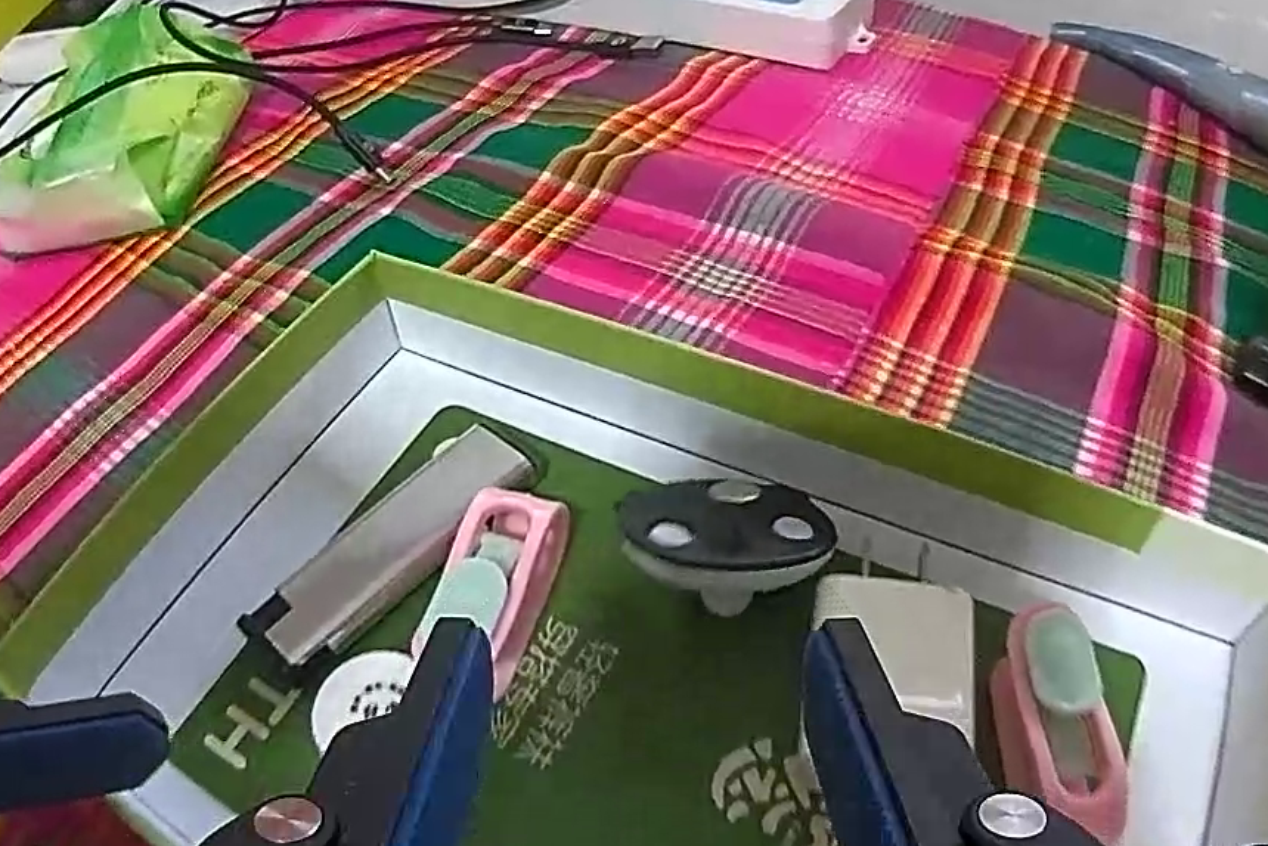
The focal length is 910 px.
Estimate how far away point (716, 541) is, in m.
0.181
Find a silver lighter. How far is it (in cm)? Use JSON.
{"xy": [388, 557], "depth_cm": 19.5}
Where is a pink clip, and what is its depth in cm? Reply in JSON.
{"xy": [507, 564], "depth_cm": 18.4}
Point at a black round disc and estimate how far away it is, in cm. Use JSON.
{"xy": [728, 535], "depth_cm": 18.3}
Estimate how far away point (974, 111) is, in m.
0.343
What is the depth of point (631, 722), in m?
0.177
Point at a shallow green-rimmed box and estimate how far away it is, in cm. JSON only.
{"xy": [1222, 609], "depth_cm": 16.9}
